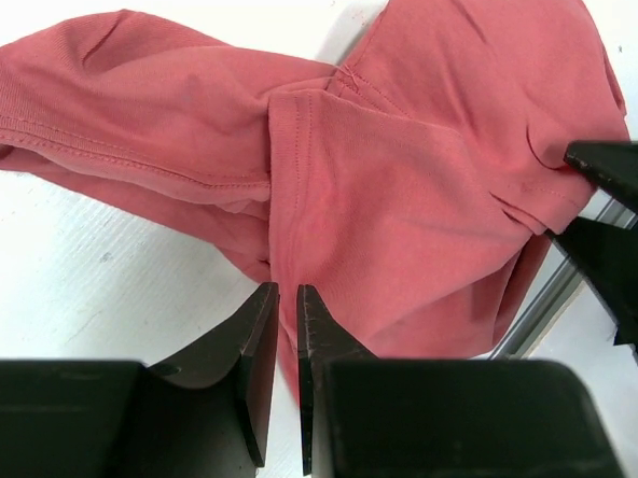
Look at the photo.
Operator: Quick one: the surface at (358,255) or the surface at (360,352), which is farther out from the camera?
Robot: The surface at (358,255)
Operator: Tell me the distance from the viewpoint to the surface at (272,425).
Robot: 28.4 centimetres
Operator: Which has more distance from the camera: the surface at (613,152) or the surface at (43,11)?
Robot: The surface at (613,152)
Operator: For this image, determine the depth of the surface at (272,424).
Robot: 28.3 centimetres
